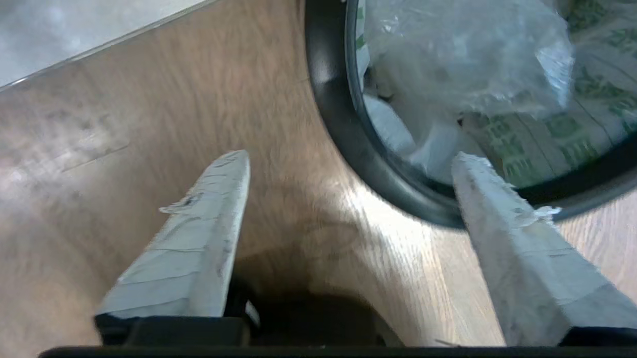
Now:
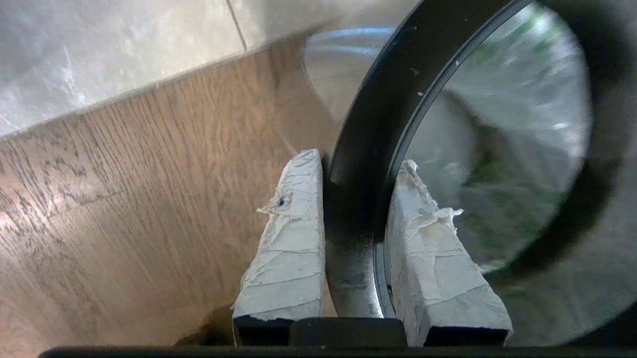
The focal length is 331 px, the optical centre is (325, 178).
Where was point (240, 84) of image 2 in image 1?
[249, 21]
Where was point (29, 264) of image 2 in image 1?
[50, 218]
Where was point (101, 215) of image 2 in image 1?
[114, 169]
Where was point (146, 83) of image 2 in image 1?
[144, 23]
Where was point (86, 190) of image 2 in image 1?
[96, 143]
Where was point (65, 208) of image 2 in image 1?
[77, 162]
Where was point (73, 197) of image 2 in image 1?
[83, 151]
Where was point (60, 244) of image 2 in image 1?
[78, 198]
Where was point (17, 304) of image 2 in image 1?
[47, 254]
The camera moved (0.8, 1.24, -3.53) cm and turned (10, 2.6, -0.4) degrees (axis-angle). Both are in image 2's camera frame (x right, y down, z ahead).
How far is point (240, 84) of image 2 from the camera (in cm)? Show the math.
Same point in image 1: (249, 21)
Lens distortion: small
Without the rotation = (249, 21) rotated by (-10, -2.6, 0.4) degrees = (239, 85)
Shift in x = 239 - 240 = -1 px, too small to triangulate
Estimated depth ≈ 49.5 cm
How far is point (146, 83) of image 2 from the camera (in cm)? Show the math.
Same point in image 1: (144, 23)
Lens distortion: small
Without the rotation = (144, 23) rotated by (-10, -2.6, 0.4) degrees = (137, 85)
Shift in x = 137 - 146 = -9 px, too small to triangulate
Estimated depth ≈ 48.5 cm
